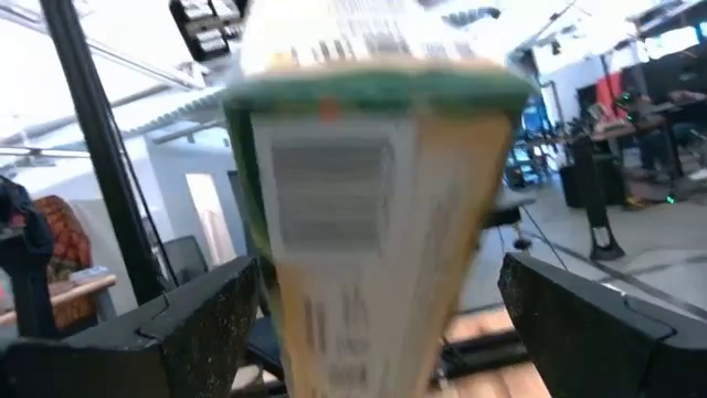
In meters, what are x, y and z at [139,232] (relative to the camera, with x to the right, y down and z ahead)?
(-0.336, 0.050, 0.567)

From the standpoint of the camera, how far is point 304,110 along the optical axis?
0.221 ft

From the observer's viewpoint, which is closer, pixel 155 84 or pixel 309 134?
pixel 309 134

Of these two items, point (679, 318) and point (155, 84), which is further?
point (155, 84)

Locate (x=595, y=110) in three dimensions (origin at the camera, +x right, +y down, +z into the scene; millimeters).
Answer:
(3089, -1146, 4435)

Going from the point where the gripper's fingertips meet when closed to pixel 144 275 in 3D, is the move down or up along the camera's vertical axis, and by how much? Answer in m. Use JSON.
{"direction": "down", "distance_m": 0.100}

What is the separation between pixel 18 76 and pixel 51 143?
0.925 m

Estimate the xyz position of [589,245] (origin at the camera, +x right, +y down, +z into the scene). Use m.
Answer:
(2.141, 0.399, 3.163)

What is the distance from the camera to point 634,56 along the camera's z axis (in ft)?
13.686

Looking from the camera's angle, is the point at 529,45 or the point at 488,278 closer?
the point at 488,278

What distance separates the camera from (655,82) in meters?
3.766

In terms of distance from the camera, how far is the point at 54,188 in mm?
3890

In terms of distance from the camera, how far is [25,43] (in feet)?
9.784

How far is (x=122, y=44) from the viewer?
3.338 m

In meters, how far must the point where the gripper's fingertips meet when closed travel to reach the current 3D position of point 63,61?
0.662

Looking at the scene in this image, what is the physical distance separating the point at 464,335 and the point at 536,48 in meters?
5.183

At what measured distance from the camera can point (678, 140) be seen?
3.946 meters

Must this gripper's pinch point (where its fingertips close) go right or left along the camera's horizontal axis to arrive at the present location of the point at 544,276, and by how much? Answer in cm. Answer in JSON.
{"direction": "right", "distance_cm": 3.8}

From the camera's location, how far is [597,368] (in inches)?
2.88

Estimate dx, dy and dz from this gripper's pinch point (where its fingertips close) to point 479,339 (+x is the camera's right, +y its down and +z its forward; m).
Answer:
(0.208, 0.214, 0.487)

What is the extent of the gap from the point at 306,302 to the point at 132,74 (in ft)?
15.325

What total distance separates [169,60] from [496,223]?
407.4cm

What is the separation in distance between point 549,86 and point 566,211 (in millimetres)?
1695

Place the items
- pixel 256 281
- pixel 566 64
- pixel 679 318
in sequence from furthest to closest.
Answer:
pixel 566 64
pixel 256 281
pixel 679 318

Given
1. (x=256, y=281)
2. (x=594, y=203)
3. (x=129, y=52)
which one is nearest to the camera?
(x=256, y=281)

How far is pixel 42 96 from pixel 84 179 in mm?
948

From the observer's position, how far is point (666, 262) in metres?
2.477
